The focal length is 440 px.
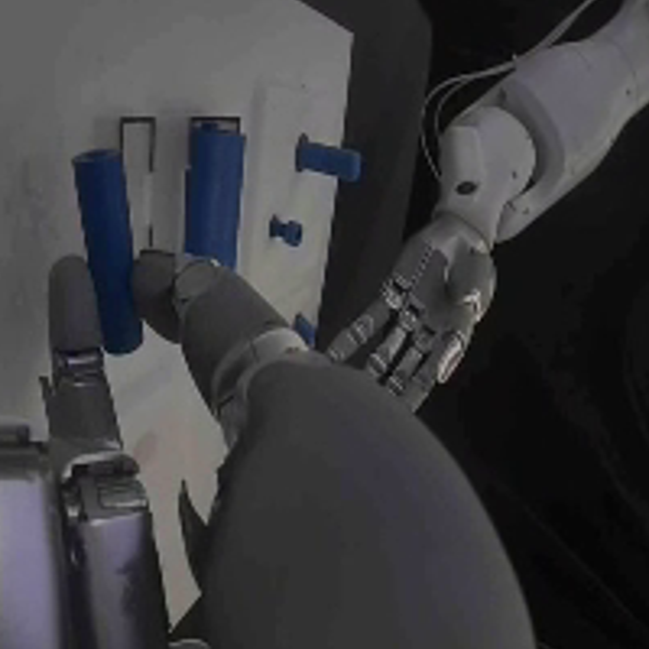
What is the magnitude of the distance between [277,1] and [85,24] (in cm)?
15.4

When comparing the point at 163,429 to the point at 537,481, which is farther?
the point at 537,481

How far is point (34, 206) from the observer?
0.438 ft

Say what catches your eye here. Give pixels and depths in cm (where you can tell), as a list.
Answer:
- bar [108,222]
- block [212,186]: 19.2 cm

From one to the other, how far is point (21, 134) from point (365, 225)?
16.90 inches

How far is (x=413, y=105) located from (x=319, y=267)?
0.348 m

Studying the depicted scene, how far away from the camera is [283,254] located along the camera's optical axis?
330mm

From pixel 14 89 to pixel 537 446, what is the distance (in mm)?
1004

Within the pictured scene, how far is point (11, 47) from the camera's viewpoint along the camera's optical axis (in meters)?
0.111

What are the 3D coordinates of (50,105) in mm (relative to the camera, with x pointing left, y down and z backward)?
(93, -68, -131)

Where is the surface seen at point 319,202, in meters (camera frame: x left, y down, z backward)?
(0.002, -0.082, -0.373)

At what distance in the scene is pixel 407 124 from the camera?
2.041ft

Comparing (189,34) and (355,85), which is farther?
(355,85)

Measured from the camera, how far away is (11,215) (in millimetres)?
125

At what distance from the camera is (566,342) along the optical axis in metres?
0.892

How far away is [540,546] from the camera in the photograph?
921 millimetres

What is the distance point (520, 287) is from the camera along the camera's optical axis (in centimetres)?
91.1

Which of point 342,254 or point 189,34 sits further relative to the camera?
point 342,254
